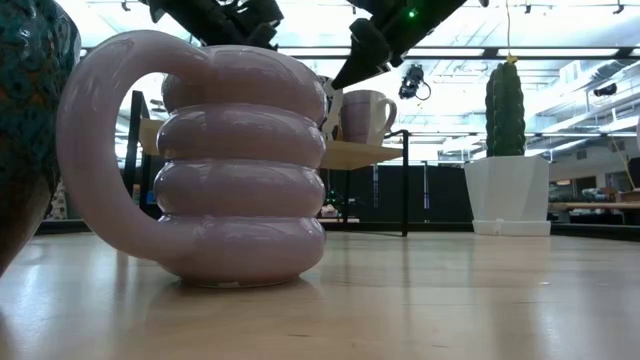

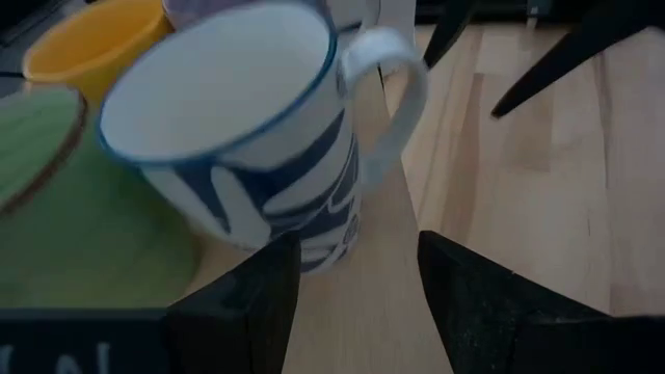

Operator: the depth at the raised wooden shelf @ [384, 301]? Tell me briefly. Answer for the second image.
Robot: About 6.3 inches from the camera.
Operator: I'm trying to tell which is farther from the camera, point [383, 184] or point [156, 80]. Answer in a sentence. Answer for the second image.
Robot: I think point [383, 184].
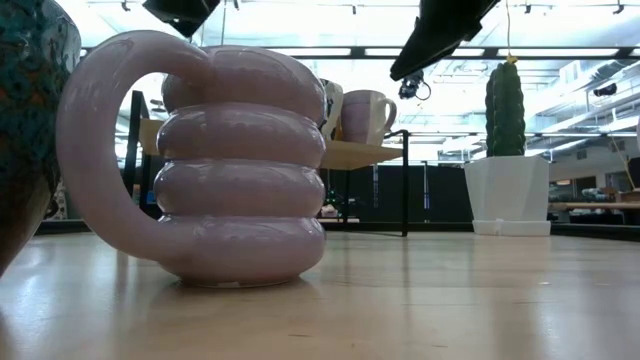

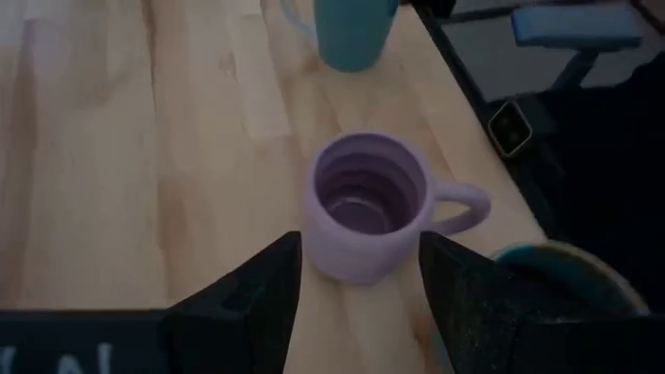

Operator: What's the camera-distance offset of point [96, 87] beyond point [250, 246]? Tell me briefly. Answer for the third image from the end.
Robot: Just about 1.6 inches.
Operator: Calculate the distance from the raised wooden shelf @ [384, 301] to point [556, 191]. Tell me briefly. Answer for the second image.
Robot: Somewhere around 10.2 inches.
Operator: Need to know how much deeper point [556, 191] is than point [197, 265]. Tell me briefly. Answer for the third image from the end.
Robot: 5.1 inches farther.
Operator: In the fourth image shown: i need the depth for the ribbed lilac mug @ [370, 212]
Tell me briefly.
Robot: Looks like 11.6 inches.
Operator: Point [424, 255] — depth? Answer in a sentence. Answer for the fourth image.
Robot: I'd say 4.0 inches.
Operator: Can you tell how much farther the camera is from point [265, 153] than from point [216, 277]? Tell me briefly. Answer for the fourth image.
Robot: 2.1 inches, approximately.
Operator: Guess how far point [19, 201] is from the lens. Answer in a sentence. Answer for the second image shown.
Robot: Its depth is about 4.0 inches.
